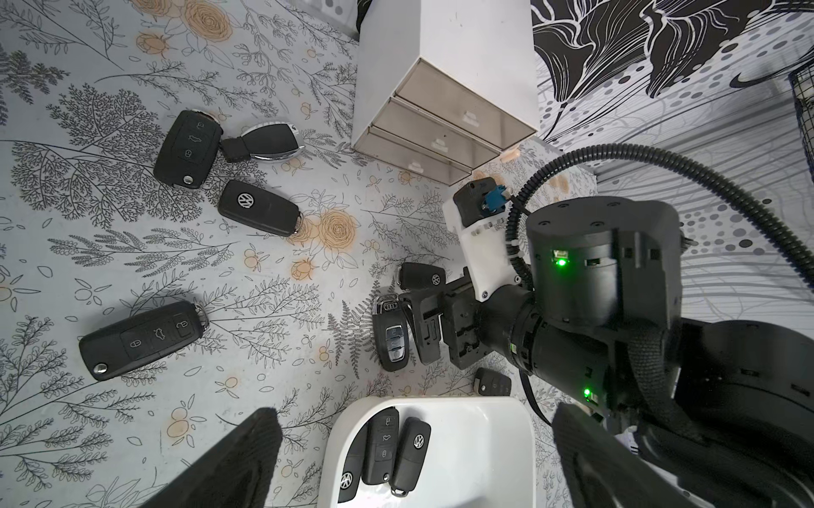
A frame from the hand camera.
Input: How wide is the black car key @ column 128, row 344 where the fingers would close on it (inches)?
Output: 1.3 in
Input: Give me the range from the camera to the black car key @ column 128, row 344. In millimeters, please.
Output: 200 mm
